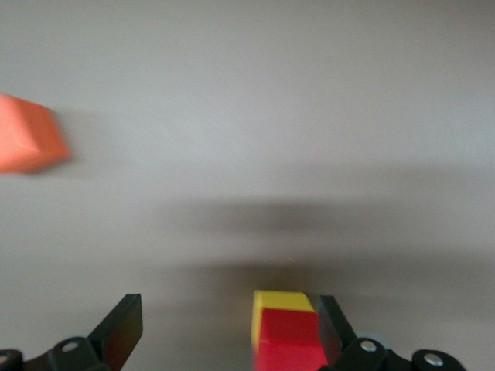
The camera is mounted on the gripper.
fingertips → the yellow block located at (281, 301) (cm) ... 12.7
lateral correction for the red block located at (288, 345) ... right
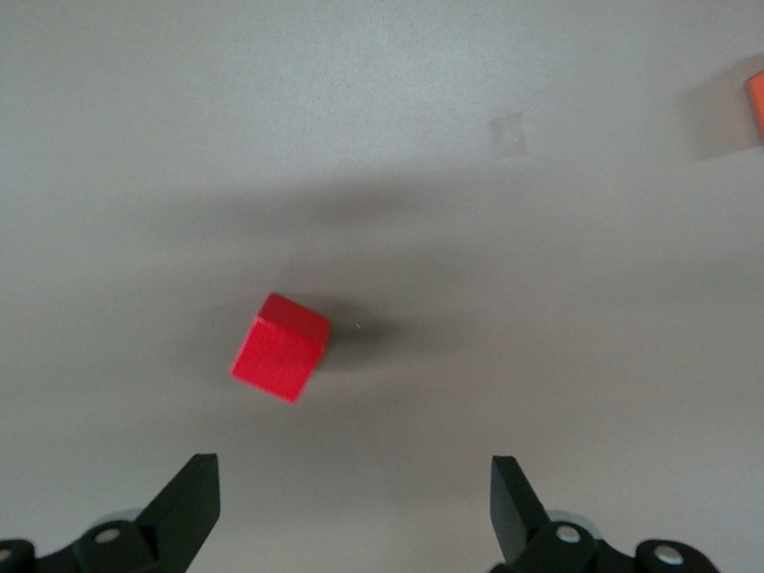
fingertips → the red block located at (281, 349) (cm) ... 15.6
